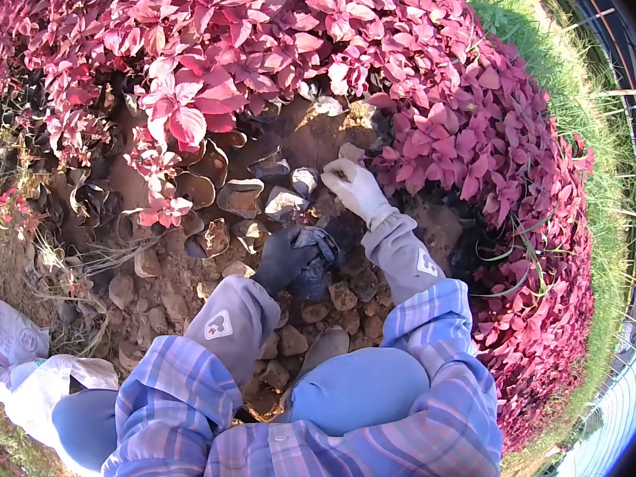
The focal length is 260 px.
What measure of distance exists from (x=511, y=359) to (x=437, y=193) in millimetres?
492

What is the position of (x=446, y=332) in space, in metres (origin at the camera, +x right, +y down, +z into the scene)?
(0.186, 0.133, 0.319)

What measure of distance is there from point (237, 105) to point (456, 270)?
2.248 feet

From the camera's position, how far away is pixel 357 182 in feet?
1.29

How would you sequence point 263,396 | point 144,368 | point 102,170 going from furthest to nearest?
point 263,396 > point 102,170 > point 144,368

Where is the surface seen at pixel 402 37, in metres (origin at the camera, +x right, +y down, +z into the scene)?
(0.156, -0.341, 0.325)

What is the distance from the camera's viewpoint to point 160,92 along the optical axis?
23.4 centimetres

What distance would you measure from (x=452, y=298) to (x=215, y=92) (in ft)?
1.38

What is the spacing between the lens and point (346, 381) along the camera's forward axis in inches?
8.64

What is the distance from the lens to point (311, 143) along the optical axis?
542 millimetres

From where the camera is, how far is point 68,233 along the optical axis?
14.89 inches

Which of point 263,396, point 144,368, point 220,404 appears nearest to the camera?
point 144,368

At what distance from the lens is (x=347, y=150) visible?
1.780ft

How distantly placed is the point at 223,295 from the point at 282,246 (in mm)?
115

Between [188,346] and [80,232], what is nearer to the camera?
[188,346]

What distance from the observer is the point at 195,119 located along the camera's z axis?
26.4 cm

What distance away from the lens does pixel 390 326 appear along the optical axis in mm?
370

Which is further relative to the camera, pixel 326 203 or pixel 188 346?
pixel 326 203

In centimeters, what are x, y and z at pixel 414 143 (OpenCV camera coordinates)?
(15.4, -14.5, 36.3)

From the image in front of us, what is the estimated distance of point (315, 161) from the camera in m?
0.55

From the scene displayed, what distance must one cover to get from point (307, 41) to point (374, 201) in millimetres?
267

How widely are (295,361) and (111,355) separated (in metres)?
0.43

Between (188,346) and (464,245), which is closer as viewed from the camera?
(188,346)
